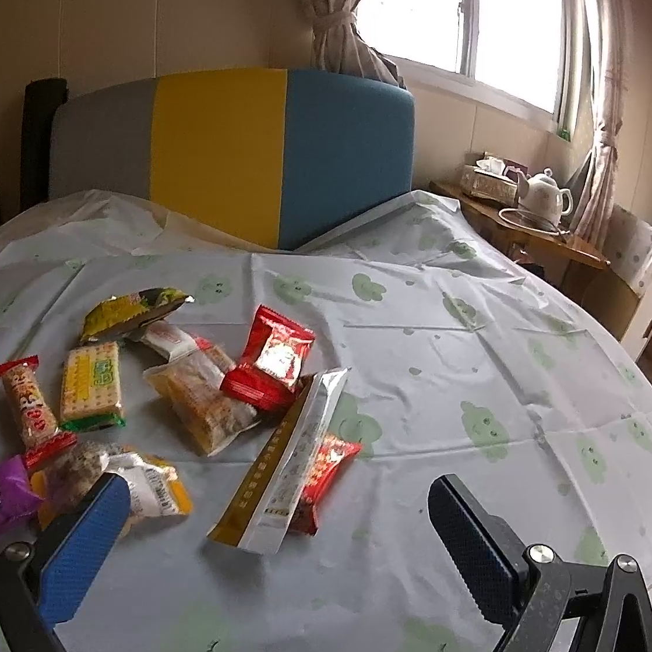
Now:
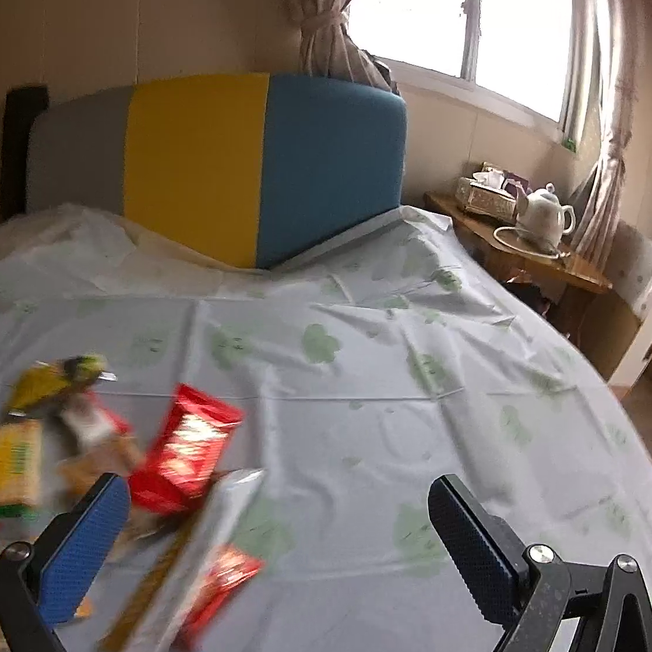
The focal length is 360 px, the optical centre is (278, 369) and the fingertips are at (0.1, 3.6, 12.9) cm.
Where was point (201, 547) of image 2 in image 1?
[310, 427]
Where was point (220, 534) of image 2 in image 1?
[325, 416]
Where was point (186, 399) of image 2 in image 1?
[265, 319]
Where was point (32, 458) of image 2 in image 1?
[115, 372]
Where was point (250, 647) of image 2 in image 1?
[364, 520]
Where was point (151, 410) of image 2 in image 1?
[229, 333]
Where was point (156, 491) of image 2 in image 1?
[256, 387]
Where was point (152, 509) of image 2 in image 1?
[253, 403]
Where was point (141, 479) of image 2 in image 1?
[240, 377]
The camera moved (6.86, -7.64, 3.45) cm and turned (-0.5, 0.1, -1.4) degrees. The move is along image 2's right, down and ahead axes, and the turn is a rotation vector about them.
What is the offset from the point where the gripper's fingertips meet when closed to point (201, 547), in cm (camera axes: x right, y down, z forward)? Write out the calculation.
In image 1: (310, 427)
Lens distortion: too large to triangulate
Estimated depth ≈ 20.7 cm
Right of the camera ≈ -4.9 cm
Down from the camera ≈ 11.5 cm
Offset = (right, down, depth) − fingertips = (-4.9, 11.5, 20.7) − (0.1, 3.6, 12.9) = (-5.0, 7.9, 7.8) cm
Would closing now pinch that exact spot? no
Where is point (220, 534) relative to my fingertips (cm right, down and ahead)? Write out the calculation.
In image 1: (325, 416)
Lens distortion: too large to triangulate
Estimated depth ≈ 21.5 cm
Right of the camera ≈ -3.8 cm
Down from the camera ≈ 10.8 cm
Offset = (right, down, depth) − fingertips = (-3.8, 10.8, 21.5) − (0.1, 3.6, 12.9) = (-3.9, 7.2, 8.6) cm
Would closing now pinch that exact spot? no
